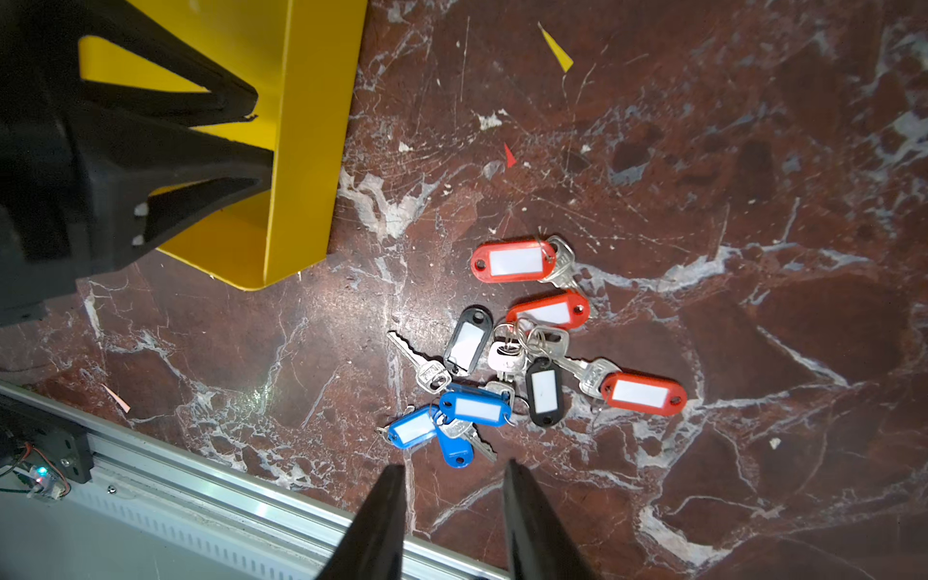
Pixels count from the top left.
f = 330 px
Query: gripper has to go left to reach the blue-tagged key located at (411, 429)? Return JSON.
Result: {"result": true}
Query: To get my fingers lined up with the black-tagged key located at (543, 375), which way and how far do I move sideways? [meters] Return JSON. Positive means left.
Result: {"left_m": -0.056}
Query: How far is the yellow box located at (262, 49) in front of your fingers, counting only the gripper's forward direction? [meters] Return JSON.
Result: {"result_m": 0.157}
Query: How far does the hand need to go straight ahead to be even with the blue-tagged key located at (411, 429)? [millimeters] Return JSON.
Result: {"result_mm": 113}
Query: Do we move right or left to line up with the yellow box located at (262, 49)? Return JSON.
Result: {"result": "left"}
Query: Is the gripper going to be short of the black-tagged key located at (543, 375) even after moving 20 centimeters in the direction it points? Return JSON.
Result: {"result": false}
